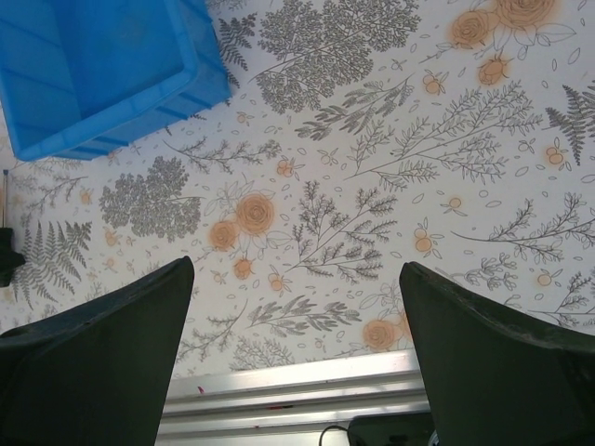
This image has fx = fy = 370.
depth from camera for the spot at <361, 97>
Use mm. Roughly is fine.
318 mm
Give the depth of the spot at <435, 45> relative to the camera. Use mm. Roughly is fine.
298 mm
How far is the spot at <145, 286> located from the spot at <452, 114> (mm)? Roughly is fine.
275 mm
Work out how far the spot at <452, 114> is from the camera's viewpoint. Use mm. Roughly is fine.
297 mm
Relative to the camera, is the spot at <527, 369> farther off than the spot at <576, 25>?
no
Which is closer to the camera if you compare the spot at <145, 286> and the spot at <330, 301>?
the spot at <145, 286>
